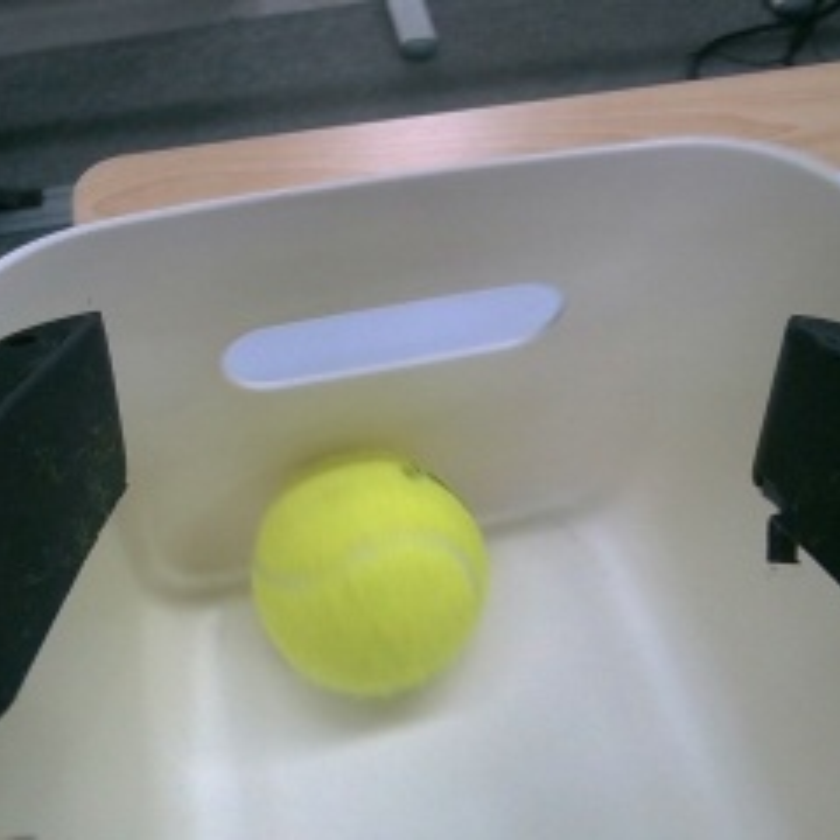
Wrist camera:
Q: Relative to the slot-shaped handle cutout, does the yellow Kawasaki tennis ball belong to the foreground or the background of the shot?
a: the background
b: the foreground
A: b
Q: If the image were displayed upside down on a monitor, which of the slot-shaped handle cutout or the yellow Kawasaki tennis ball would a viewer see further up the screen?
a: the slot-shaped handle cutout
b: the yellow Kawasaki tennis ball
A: b
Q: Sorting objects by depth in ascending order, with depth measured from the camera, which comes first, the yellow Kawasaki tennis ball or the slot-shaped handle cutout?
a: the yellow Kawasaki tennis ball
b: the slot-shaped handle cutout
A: a
